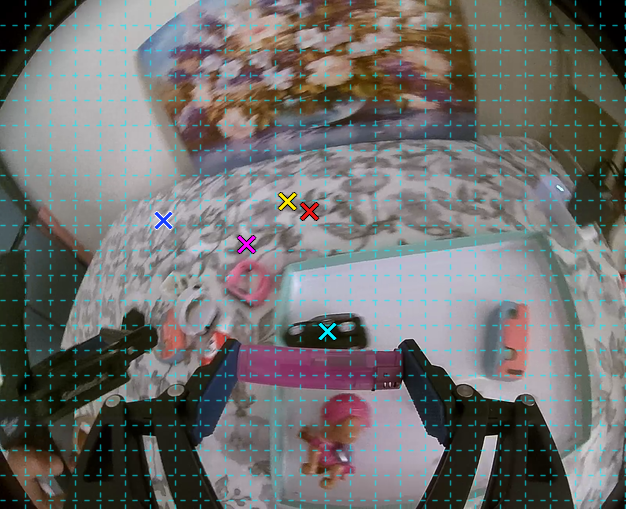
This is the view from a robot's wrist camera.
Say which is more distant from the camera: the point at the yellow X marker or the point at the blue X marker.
the point at the blue X marker

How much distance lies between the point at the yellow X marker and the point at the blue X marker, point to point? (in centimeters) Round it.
33 centimetres

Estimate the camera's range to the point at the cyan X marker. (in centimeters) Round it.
20 centimetres

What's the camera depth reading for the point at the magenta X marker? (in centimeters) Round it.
32 centimetres

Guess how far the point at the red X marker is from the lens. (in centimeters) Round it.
32 centimetres

